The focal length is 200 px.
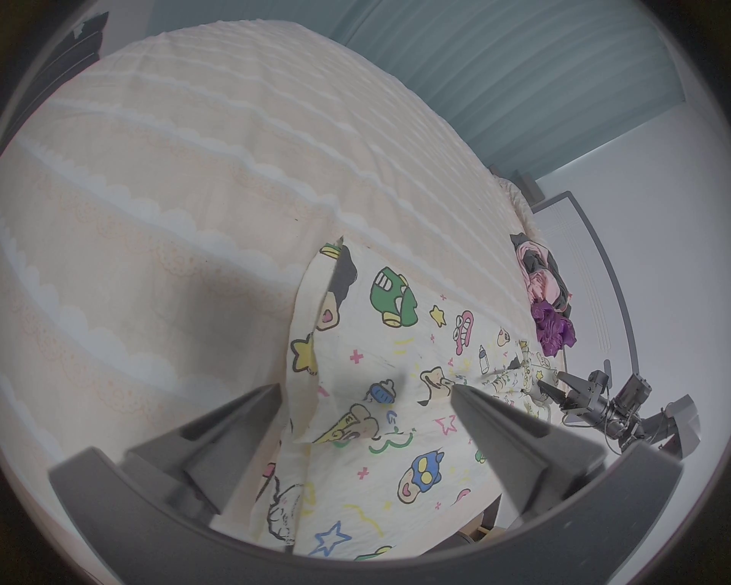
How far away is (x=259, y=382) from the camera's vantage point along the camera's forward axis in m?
0.092

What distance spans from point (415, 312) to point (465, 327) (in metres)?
0.095

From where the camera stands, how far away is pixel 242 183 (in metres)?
0.118

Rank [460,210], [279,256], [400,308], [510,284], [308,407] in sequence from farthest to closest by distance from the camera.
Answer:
[510,284], [460,210], [400,308], [279,256], [308,407]

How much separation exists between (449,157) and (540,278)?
0.490 m

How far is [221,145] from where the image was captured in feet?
0.373

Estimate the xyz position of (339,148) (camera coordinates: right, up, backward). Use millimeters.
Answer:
(-27, 163, -194)

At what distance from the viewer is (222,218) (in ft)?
0.341

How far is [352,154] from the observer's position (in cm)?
20.3

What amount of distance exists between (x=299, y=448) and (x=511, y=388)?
0.301 meters

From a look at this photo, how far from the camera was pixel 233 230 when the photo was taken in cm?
10.7

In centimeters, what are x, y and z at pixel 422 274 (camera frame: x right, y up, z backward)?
(6.1, 1.9, -20.1)

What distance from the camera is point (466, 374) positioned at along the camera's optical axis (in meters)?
0.196

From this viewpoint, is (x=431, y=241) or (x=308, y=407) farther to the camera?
(x=431, y=241)

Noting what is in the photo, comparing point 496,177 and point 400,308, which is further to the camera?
point 496,177

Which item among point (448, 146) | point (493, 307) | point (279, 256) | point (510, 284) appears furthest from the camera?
point (448, 146)

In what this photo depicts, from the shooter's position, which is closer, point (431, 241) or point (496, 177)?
point (431, 241)

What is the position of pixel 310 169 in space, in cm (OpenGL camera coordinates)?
(-4.8, 11.2, -15.8)

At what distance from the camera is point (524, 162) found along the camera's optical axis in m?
1.156

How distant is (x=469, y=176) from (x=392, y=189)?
513 mm

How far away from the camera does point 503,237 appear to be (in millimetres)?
529

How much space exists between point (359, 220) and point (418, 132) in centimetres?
42.7

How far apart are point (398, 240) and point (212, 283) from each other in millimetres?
164
